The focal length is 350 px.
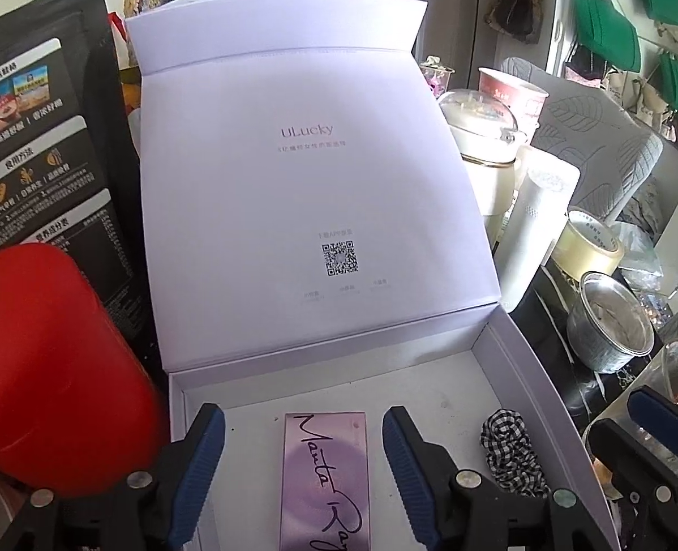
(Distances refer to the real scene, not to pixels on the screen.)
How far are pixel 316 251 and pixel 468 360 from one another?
150mm

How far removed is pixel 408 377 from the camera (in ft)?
0.794

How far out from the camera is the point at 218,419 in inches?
4.03

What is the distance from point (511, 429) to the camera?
18.4cm

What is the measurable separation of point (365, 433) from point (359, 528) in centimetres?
5.9

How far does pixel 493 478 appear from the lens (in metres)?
0.188

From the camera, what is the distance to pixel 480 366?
0.251m

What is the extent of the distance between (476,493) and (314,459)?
134mm

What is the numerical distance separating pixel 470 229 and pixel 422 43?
356.5 cm

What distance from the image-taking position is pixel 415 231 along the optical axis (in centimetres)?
21.9

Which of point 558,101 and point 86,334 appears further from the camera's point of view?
point 558,101

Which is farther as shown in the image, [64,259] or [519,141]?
[519,141]

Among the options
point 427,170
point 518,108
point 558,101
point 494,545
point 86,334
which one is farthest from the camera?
point 558,101

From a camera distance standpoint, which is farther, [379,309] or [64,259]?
[379,309]

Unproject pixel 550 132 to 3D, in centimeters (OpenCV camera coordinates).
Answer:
(42.4, -29.5, 55.9)

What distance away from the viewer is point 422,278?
0.214 metres

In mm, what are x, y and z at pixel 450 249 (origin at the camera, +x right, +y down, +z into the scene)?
(74, -18, 223)

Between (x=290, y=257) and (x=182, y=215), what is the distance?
0.230 feet

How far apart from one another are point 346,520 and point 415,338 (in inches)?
4.78

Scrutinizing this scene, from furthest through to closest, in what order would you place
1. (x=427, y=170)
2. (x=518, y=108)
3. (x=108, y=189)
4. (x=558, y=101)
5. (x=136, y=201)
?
(x=558, y=101), (x=518, y=108), (x=427, y=170), (x=136, y=201), (x=108, y=189)

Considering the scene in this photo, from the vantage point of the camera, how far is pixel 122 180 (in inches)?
6.99

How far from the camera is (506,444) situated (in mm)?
183

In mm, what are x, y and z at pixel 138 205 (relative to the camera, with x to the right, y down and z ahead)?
(-127, -50, 196)
